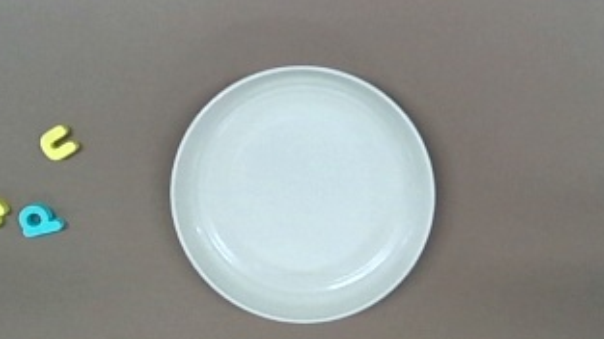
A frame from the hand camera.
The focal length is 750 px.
Width-wise, the plate at 303,174 comes in at 0.20 m.
